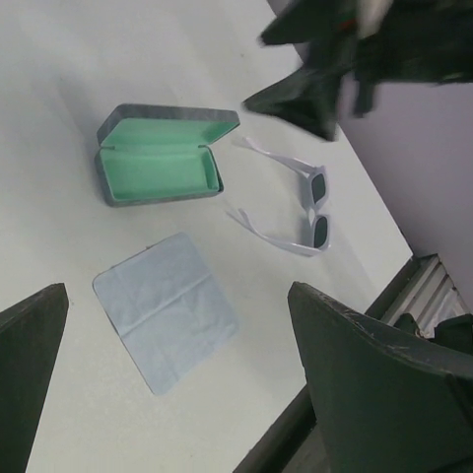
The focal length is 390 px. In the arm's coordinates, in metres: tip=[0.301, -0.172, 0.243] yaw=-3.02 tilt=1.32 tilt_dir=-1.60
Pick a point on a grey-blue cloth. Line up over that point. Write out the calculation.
Grey-blue cloth: at (171, 315)
Where the gripper would land: (43, 348)
Gap right in the picture: about 0.131 m
Gap up in the picture: about 0.042 m
Picture right, in the arm's axes = (cos(yaw), sin(yaw)) = (cos(-3.02), sin(-3.02)) = (-0.993, -0.121)
Picture up, in the arm's axes = (-sin(yaw), cos(yaw)) = (0.121, -0.993)
Move = gap right * picture right + gap up * picture up = 0.131 * (-0.993, -0.121) + 0.042 * (0.121, -0.993) = (-0.125, -0.058) m
Target = tip + move = (0.301, -0.172) + (-0.125, -0.058) = (0.176, -0.230) m
Distance to move = sqrt((-0.125)^2 + (-0.058)^2) = 0.138 m
Lined up before moving (within 0.02 m)? 0.138 >= 0.02, so no
